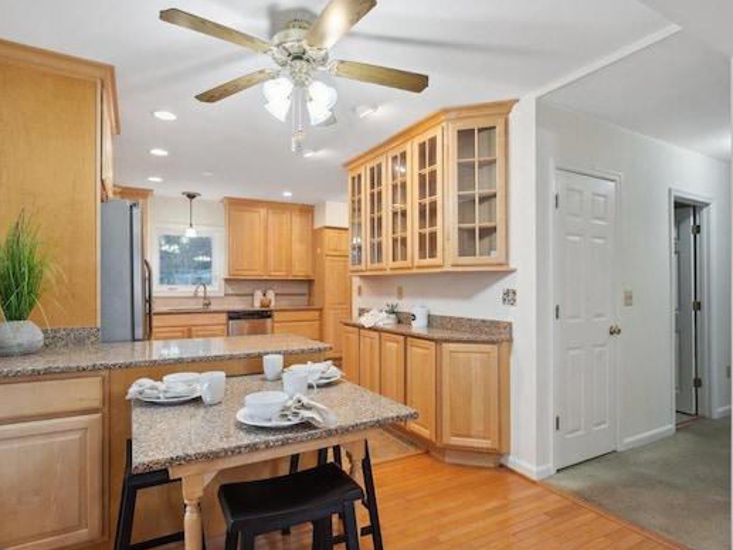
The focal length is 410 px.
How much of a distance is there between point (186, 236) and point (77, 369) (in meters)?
4.37

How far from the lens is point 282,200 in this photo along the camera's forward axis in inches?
244

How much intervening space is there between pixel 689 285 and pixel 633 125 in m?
1.76

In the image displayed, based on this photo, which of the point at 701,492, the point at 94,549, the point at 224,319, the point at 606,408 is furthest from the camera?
the point at 224,319

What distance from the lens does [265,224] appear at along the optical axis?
617 cm

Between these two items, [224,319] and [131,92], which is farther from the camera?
[224,319]

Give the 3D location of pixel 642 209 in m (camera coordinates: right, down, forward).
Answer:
(2.18, -0.52, 3.31)

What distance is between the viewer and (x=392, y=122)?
321cm

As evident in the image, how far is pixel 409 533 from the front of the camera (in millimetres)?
2072

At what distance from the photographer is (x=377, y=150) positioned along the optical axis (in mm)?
3794

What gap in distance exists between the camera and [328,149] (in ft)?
12.6

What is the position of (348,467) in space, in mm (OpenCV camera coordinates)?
(-125, 1280, 2743)

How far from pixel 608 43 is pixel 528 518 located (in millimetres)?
2525

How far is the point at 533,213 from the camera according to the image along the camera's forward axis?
8.82 ft

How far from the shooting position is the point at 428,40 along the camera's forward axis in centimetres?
210

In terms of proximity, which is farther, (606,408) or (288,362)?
(606,408)

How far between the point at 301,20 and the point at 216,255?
4.73m

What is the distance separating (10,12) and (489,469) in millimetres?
3633

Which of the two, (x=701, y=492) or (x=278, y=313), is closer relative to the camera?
(x=701, y=492)

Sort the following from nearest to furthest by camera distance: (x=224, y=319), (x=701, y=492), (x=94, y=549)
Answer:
(x=94, y=549)
(x=701, y=492)
(x=224, y=319)

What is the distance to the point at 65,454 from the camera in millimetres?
1750

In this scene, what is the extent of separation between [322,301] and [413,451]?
3.35 metres

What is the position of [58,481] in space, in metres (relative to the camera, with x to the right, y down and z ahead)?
(-1.31, 0.88, 1.74)
